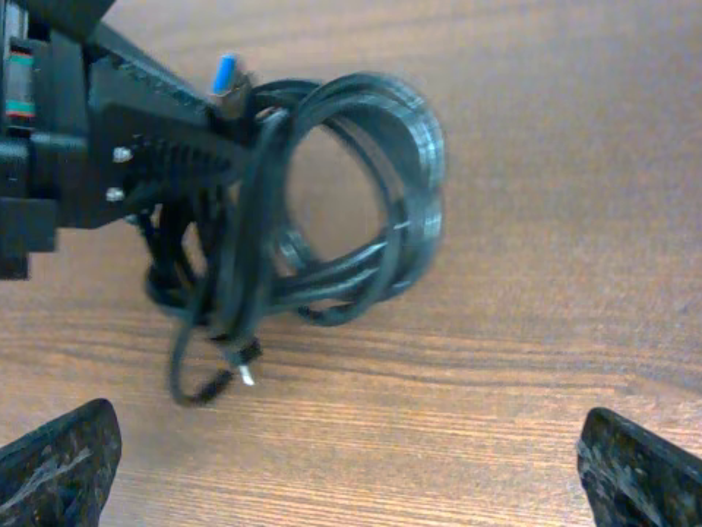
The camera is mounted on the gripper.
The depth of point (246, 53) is 443 millimeters.
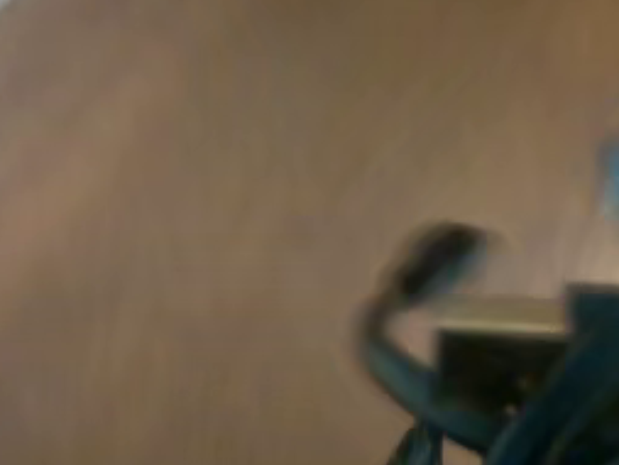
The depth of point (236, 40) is 522 millimeters.
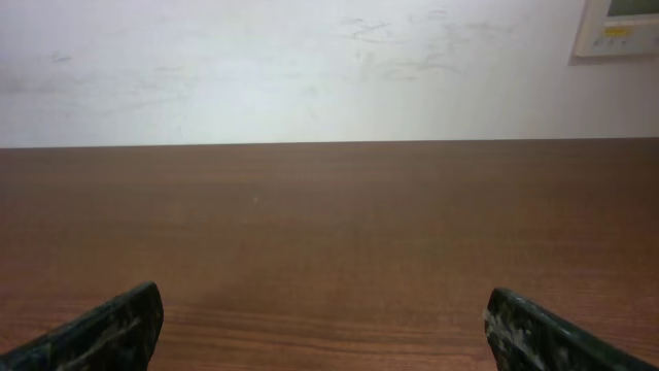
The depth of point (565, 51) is 518 millimeters.
